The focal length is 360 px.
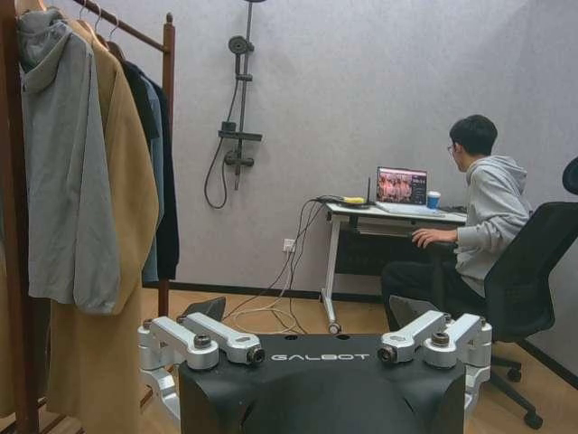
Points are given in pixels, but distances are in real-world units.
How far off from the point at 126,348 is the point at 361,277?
6.005 feet

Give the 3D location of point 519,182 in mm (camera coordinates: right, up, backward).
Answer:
(978, 170, -1509)

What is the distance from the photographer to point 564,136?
1942mm

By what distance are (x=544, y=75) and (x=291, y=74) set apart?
1525 mm

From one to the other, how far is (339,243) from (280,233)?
0.425 meters

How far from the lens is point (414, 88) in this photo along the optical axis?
92.39 inches

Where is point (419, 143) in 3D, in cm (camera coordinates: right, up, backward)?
(87.7, 53.5, -241.5)

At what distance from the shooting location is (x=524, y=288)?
1.449 m

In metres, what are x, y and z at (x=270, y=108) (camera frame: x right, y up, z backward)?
(-0.131, 0.739, -2.325)

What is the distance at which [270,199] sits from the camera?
2.434 meters

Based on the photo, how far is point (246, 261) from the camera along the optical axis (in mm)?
2504

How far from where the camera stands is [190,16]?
220.0 cm

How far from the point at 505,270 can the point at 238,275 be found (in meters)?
1.674

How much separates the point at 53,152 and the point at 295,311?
70.54 inches

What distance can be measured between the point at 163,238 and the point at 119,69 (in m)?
0.512

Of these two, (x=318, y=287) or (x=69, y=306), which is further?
(x=318, y=287)

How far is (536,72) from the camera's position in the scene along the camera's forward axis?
2.178m

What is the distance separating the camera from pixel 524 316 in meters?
1.462

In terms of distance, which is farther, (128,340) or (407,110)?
(407,110)

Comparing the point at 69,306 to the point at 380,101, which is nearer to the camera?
the point at 69,306

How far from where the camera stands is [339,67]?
90.53 inches
